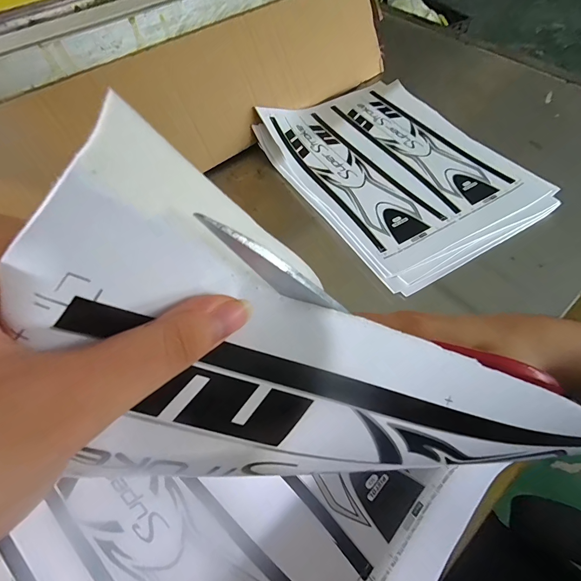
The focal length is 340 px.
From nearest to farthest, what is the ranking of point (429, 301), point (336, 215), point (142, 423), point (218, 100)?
point (142, 423) → point (429, 301) → point (336, 215) → point (218, 100)

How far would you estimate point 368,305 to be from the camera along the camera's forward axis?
0.36m

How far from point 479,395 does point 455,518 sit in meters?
0.16

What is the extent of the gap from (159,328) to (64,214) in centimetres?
3.4

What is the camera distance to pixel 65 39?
0.25m

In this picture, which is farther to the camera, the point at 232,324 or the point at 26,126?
the point at 26,126

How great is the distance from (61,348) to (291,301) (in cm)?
7.1

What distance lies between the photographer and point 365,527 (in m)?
0.24

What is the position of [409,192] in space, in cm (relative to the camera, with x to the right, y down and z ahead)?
(14.8, -12.1, 41.9)

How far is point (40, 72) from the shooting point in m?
0.26

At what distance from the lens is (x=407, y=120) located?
0.50 m

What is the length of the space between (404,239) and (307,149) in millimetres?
199

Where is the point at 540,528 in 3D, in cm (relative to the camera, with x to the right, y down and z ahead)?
(25.1, 23.9, 33.7)

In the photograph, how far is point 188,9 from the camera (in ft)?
0.96

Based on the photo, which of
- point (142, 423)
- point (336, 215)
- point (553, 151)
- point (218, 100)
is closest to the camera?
point (142, 423)

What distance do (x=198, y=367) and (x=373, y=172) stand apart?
1.315 ft

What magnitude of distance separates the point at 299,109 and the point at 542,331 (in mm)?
452

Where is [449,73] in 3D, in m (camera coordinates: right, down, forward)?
(0.281, -0.384, 0.601)

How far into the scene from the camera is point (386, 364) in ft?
0.41

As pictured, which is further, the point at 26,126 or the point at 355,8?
the point at 355,8

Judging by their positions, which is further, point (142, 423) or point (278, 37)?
point (278, 37)

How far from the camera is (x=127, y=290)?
8.8 cm

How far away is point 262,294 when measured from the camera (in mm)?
122
